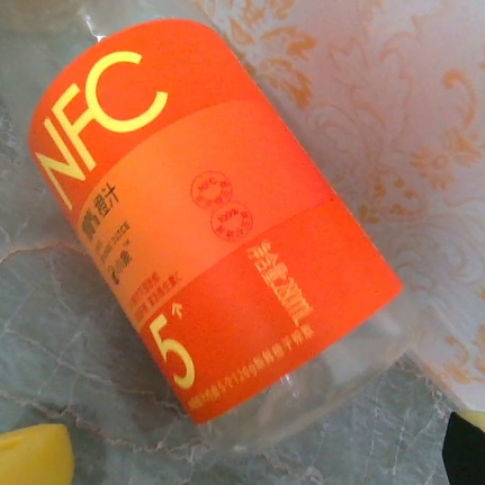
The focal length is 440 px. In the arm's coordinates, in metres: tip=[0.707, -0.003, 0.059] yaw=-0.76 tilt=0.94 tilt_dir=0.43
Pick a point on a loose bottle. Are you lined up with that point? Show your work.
Loose bottle: at (217, 225)
Going straight down, the gripper lands at: (256, 434)
Error right in the picture ≈ -0.019 m
Error up in the picture ≈ 0.033 m
Picture right, in the arm's axes = (cos(yaw), sin(yaw)) = (cos(-0.76), sin(-0.76)) = (0.725, -0.689)
Picture up, in the arm's axes = (-sin(yaw), cos(yaw)) = (0.689, 0.725)
Move = error right * picture right + error up * picture up = -0.019 * (0.725, -0.689) + 0.033 * (0.689, 0.725) = (0.009, 0.037) m
New position = tip + move = (0.707, -0.003) + (0.009, 0.037) = (0.716, 0.034) m
Length of the move = sqrt(0.009^2 + 0.037^2) = 0.038 m
Lined up (within 0.02 m)? 0.038 >= 0.02, so no
